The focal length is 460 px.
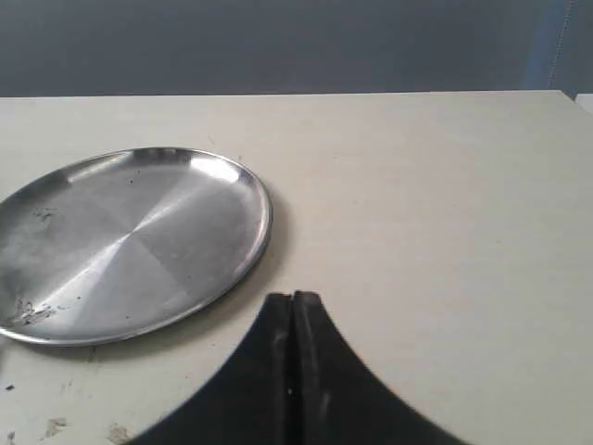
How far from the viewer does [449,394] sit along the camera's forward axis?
283 millimetres

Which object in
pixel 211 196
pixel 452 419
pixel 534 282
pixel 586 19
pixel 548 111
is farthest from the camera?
pixel 586 19

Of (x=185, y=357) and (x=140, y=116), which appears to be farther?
(x=140, y=116)

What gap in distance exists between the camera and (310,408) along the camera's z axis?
69 millimetres

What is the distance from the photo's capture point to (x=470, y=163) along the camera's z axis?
49.4cm

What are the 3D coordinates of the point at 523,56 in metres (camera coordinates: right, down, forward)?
(0.436, -0.277, 0.880)

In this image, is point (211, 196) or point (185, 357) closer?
point (185, 357)

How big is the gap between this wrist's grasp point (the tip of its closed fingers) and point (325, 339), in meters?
0.03

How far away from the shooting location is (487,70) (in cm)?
89.8

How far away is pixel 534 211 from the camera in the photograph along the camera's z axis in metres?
0.42

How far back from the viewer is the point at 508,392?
28.3cm

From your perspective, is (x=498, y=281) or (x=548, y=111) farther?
(x=548, y=111)

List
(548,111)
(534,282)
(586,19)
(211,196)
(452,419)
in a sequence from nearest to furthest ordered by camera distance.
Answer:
(452,419)
(534,282)
(211,196)
(548,111)
(586,19)

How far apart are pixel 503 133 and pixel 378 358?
1.168 feet

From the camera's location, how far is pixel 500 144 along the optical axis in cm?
52.5

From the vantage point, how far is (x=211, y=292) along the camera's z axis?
34.6cm

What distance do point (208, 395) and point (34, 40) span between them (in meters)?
0.96

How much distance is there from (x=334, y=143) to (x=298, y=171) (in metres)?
0.07

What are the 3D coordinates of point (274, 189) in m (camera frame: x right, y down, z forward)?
(-0.021, -0.012, 0.466)

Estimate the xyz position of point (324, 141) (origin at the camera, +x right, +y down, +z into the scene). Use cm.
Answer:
(3.5, -7.2, 54.3)

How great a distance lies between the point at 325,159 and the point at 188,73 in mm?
508

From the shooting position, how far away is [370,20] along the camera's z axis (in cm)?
84.7

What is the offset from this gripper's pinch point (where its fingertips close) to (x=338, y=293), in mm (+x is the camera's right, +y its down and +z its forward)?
(34, 39, 231)

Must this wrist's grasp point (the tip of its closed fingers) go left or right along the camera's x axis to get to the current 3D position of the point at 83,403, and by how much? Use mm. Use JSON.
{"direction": "left", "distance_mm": 130}

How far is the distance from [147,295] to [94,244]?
3.47 inches

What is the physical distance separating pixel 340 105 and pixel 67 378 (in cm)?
45.5

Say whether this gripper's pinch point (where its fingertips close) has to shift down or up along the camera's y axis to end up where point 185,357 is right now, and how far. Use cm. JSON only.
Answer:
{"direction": "down", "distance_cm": 7.3}
